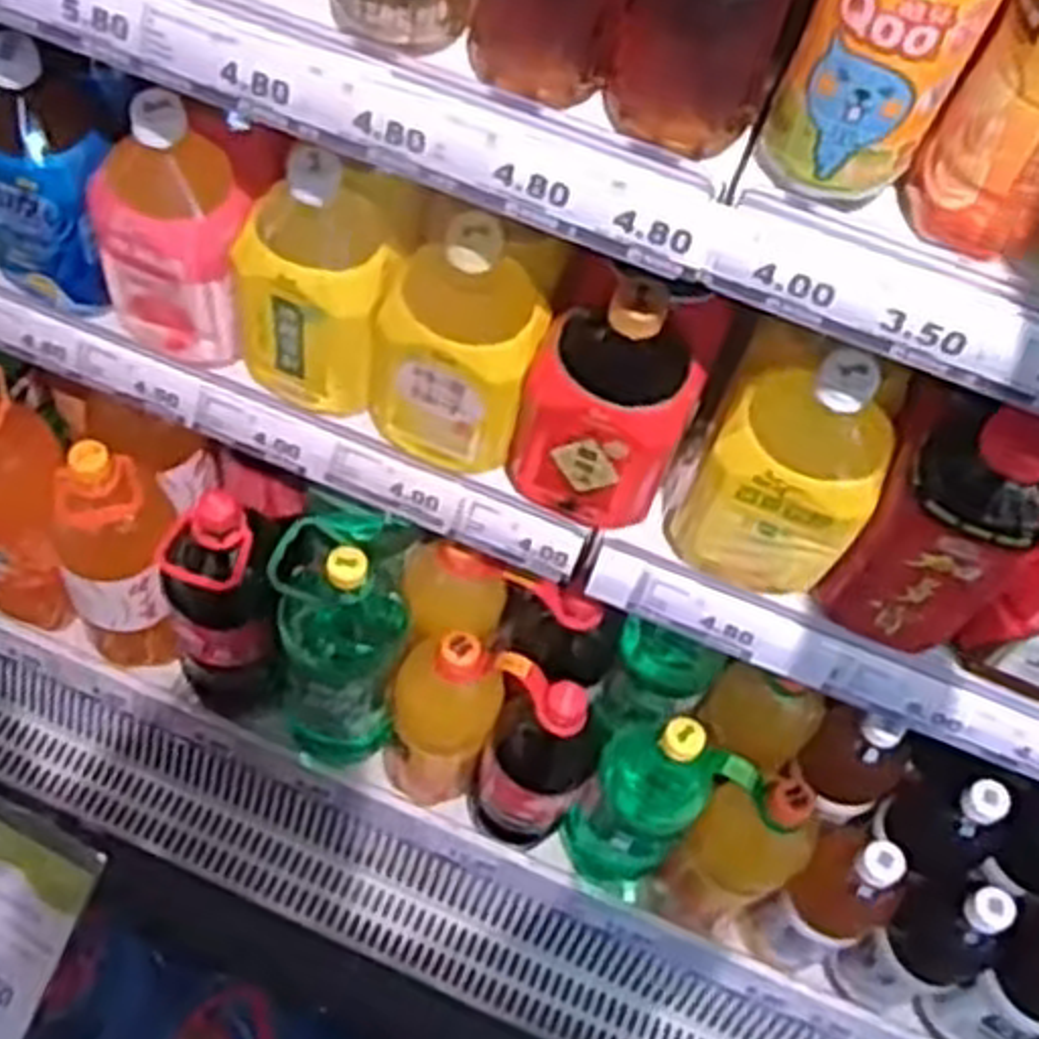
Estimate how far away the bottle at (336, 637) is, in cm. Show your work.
Edges: (332, 511), (350, 766)
Real size ≈ 21.0 cm
Size in pixels = √((350 − 332)² + (766 − 511)²) = 256 px
Focal length ≈ 1270 px
Distance from the camera = focal length × real size / size in pixels = 1270 × 21.0 / 256 = 104.2 cm
